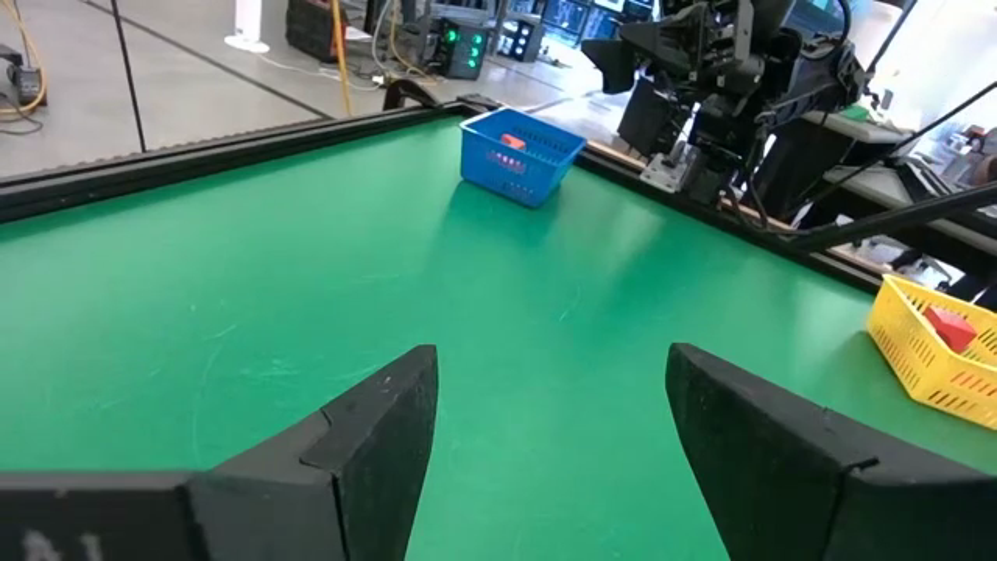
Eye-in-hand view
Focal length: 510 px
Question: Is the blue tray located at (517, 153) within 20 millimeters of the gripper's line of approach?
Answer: Yes.

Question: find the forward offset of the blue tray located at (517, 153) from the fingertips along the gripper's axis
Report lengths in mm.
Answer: 416

